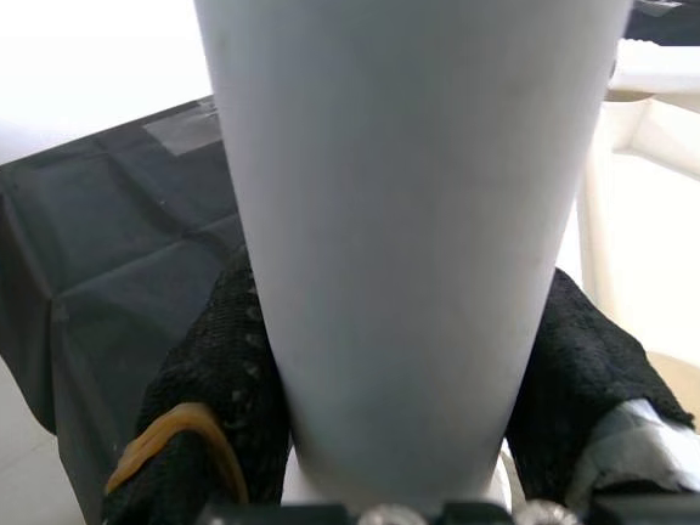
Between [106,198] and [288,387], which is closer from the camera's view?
[288,387]

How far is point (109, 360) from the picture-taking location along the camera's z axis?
0.221m

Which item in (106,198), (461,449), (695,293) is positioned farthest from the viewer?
(106,198)

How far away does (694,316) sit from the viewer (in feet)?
0.692

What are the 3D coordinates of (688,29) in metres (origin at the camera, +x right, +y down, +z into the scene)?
(0.342, -0.236, 0.497)

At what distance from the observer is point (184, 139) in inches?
14.18

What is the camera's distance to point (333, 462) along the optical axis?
0.219 feet

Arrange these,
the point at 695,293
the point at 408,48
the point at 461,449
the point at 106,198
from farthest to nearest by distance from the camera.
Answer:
the point at 106,198 → the point at 695,293 → the point at 461,449 → the point at 408,48

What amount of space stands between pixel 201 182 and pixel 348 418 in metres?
0.287

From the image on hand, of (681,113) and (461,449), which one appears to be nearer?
(461,449)

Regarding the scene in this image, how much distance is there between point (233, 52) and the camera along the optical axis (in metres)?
0.050

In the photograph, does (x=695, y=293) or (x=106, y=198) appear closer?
(x=695, y=293)

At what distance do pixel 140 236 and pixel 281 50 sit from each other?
26.1cm

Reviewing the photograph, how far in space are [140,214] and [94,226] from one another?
0.026m

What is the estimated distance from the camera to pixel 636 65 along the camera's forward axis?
302 millimetres

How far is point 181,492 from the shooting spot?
0.059 metres

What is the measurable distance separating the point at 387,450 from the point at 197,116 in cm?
37.5

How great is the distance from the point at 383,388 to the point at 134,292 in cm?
22.6

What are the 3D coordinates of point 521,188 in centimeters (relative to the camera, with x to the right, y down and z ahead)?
(1.9, -0.8, 5.5)

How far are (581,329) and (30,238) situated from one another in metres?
0.303

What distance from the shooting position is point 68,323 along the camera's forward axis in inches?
9.26

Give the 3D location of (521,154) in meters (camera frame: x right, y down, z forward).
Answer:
(0.018, -0.011, 0.052)

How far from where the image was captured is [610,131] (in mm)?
301
